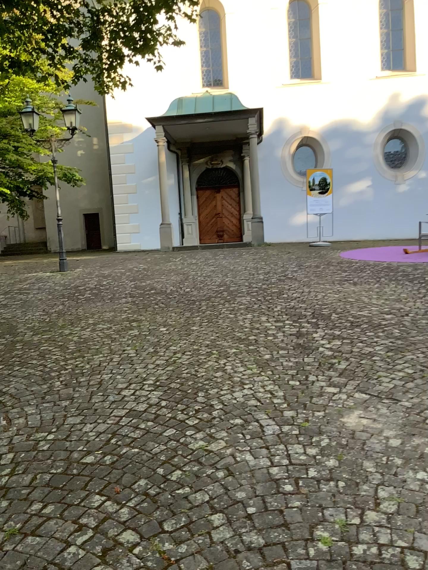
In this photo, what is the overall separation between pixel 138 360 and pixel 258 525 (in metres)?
2.28

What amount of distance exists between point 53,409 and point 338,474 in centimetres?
183

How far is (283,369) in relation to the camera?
3.59 metres

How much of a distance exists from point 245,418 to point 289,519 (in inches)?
36.5

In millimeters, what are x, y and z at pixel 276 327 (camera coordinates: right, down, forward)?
(627, 481, 4727)

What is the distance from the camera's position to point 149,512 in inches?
78.1

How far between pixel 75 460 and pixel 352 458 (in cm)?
138

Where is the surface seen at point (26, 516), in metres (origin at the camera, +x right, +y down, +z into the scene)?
(-0.79, 1.01, 2.02)

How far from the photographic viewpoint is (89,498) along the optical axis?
211cm

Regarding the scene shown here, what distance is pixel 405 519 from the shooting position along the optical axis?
73.1 inches

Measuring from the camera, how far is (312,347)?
4062 millimetres

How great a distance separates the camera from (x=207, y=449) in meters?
2.44

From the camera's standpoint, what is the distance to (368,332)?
14.3 feet

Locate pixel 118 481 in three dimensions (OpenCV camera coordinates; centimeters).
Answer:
(-44, 94, 223)

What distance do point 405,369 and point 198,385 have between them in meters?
1.49

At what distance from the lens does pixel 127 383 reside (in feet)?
11.4

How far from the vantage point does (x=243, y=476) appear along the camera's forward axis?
219 cm
